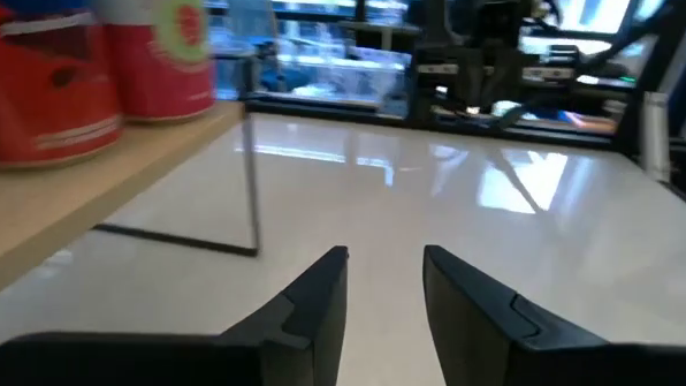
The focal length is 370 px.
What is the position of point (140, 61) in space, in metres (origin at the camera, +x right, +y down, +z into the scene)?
(-0.112, -0.073, 0.207)

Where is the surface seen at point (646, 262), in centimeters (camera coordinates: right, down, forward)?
(32.2, 7.4, 39.2)

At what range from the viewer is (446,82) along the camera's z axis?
47.2 cm

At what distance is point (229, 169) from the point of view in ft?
1.70

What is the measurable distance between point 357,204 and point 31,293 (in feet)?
1.05

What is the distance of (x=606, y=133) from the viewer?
2.350 feet

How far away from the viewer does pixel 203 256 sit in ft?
1.15

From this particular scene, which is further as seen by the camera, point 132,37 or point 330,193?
point 330,193

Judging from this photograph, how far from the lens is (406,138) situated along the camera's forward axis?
0.68 meters

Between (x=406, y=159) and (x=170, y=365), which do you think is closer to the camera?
(x=170, y=365)

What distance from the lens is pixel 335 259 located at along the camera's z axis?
3.73 inches

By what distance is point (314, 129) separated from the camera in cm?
68.5

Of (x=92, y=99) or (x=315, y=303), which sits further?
(x=92, y=99)

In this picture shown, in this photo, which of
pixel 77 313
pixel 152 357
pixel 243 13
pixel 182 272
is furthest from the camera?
pixel 243 13

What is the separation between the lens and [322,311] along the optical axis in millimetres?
69

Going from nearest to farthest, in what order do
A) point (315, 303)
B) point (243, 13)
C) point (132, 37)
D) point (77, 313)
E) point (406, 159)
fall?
1. point (315, 303)
2. point (132, 37)
3. point (77, 313)
4. point (406, 159)
5. point (243, 13)

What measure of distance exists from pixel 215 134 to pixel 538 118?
2.409 feet

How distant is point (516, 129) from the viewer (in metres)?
0.71

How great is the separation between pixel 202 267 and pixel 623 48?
0.71m

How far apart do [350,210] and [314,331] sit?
382 mm

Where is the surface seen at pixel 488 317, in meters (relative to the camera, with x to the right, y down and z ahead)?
(0.025, 0.022, 0.064)

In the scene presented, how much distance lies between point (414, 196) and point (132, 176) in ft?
1.20
